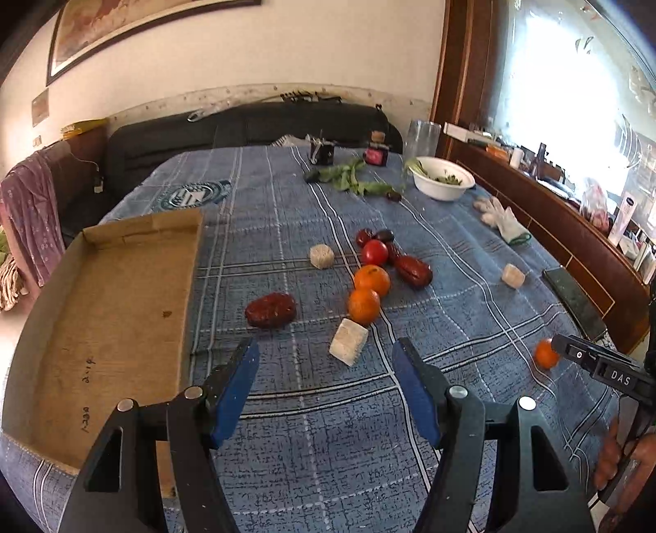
Q: Determine the 3D coordinates of the wrinkled red date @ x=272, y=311 in the camera frame, defined as x right, y down, z forward, and express them in millimetres.
A: (-44, 29, 200)
